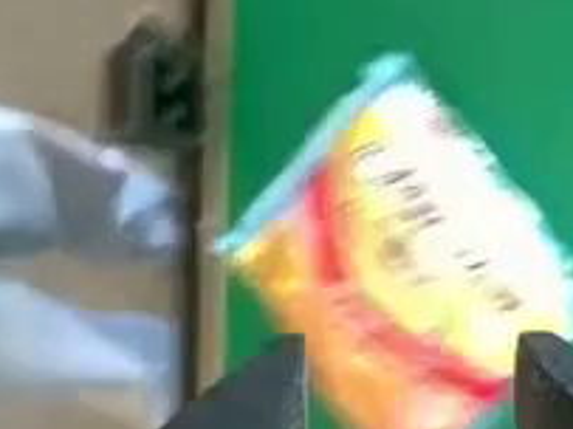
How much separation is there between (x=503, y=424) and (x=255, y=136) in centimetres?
18.4

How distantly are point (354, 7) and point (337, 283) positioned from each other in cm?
14.1

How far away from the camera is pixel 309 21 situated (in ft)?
1.472

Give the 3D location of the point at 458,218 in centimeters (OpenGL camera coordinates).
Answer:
(6.8, -0.2, -35.9)

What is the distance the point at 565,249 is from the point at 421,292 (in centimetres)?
6.4

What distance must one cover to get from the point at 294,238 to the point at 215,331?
9.1 centimetres

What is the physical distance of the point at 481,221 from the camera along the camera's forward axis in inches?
14.10

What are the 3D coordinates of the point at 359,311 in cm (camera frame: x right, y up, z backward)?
(3.0, -3.9, -36.5)

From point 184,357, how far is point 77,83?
145.0 cm

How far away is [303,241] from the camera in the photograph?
15.25 inches

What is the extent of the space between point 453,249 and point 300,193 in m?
0.076

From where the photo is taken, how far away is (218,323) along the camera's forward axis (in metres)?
0.458

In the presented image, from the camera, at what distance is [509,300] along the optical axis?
34.3 centimetres

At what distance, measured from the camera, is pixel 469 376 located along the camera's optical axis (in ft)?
1.130

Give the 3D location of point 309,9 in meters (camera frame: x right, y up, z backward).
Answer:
(0.011, 0.099, -0.449)

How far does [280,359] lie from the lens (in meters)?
0.097

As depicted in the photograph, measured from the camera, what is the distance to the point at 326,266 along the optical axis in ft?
1.234

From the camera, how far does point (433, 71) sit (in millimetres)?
409
